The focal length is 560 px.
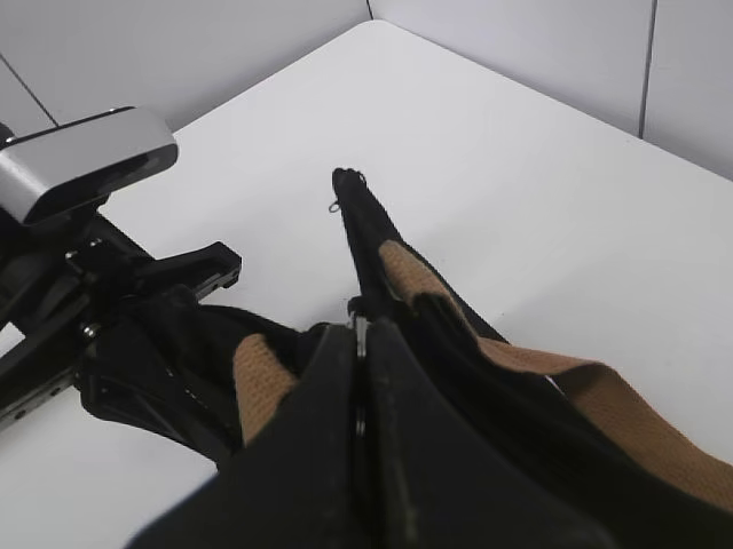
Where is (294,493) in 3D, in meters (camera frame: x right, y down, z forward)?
(-0.008, 0.027, 0.064)

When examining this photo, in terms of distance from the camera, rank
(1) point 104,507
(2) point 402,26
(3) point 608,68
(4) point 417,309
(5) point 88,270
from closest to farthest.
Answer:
(4) point 417,309 < (5) point 88,270 < (1) point 104,507 < (3) point 608,68 < (2) point 402,26

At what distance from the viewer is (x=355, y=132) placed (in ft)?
1.836

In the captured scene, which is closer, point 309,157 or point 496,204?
point 496,204

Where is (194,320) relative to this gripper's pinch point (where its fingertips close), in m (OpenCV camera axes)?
(-0.057, -0.003, 0.065)

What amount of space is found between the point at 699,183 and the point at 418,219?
0.200 m

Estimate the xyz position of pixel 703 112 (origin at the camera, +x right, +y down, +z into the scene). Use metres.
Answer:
(0.241, -0.102, 0.408)

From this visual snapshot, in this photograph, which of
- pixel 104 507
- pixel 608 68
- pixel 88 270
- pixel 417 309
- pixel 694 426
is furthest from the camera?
pixel 608 68

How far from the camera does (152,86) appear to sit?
690 mm

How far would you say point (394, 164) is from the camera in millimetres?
510

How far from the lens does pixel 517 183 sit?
44.9cm

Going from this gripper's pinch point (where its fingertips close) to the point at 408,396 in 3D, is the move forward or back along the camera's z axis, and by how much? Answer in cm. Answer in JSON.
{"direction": "back", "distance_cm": 3.3}

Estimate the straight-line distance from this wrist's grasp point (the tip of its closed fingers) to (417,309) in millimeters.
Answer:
47

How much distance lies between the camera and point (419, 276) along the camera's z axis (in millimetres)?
170

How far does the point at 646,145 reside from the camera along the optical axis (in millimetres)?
434

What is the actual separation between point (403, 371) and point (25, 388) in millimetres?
190

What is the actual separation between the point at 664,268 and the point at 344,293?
8.61 inches

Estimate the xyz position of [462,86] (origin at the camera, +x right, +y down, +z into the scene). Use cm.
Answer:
(9.2, -16.6, 55.5)

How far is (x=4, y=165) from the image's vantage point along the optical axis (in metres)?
0.199

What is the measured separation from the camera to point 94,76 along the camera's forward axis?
65.3 centimetres

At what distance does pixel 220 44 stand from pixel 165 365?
0.575 metres

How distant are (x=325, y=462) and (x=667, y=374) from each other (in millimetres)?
303

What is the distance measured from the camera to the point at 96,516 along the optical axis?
366 millimetres

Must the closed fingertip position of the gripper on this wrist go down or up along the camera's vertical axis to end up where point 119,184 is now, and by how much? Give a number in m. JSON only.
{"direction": "up", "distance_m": 0.055}

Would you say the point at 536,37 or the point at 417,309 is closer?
the point at 417,309

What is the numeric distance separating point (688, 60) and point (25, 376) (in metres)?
0.441

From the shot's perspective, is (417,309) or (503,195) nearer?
(417,309)
